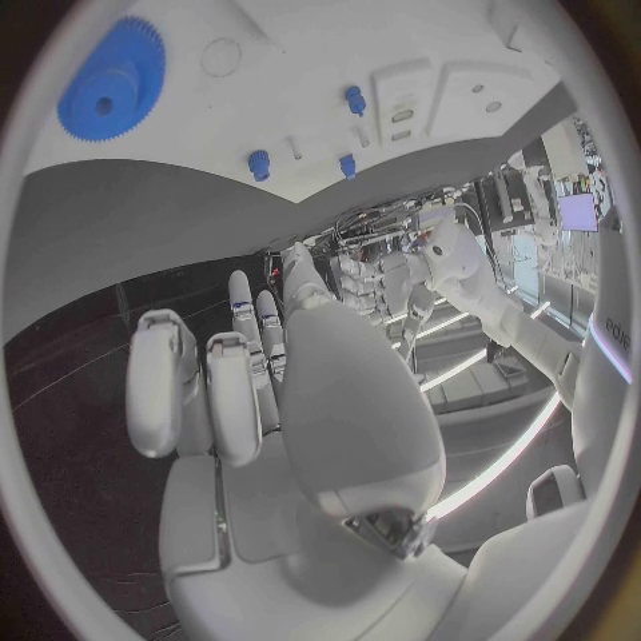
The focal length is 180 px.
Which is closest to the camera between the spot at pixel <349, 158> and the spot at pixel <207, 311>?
The spot at pixel <349, 158>

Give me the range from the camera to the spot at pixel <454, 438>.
Approx. 218.7cm

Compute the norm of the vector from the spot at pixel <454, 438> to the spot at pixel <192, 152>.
Approx. 360.0cm

